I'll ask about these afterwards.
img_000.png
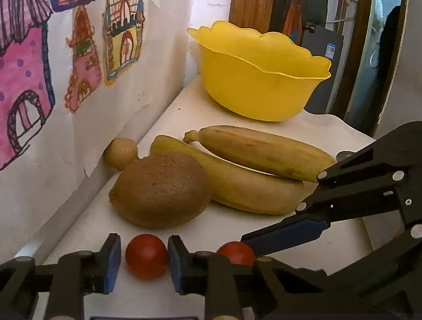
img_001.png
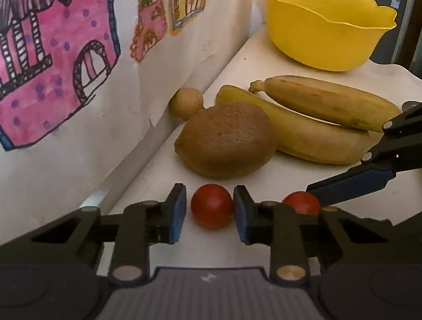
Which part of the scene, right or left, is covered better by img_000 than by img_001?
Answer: right
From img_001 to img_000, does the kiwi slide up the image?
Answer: no
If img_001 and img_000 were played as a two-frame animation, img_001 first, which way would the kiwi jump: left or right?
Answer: left
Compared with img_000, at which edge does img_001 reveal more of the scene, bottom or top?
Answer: bottom
